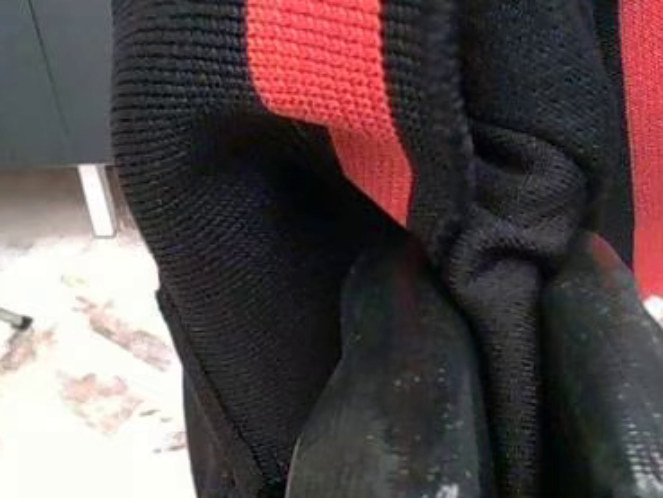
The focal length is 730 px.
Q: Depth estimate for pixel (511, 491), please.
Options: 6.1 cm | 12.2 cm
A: 6.1 cm
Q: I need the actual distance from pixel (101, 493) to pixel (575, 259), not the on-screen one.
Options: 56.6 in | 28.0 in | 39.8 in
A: 39.8 in
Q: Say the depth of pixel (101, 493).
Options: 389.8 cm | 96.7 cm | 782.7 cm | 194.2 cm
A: 96.7 cm
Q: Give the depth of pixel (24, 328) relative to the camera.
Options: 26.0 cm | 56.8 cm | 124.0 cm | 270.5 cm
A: 124.0 cm
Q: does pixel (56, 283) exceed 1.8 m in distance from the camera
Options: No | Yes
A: No
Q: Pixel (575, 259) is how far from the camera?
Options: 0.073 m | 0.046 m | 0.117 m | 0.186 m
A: 0.073 m
